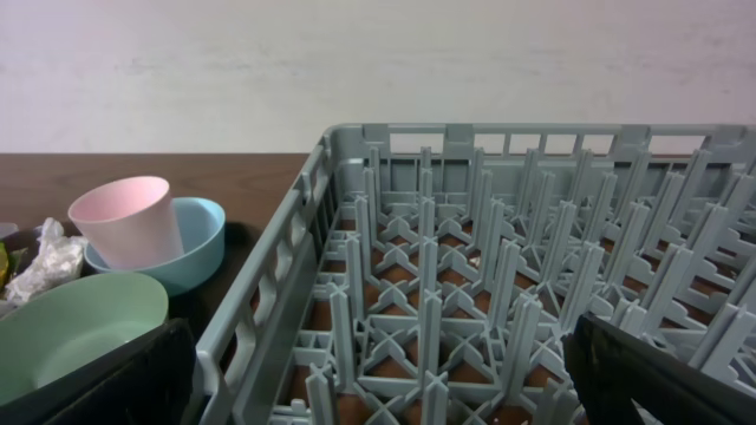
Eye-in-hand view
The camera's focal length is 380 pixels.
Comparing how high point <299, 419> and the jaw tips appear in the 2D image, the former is lower.
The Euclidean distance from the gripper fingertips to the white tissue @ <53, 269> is 39.0 cm.
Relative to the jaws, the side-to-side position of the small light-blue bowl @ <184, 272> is 16.9 cm left.
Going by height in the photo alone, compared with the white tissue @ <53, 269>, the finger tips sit lower.
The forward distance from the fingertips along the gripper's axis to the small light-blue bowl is 21.0 cm.
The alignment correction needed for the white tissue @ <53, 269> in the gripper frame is 29.7 cm left and 12.3 cm down.
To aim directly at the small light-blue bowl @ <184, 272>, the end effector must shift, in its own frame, down.
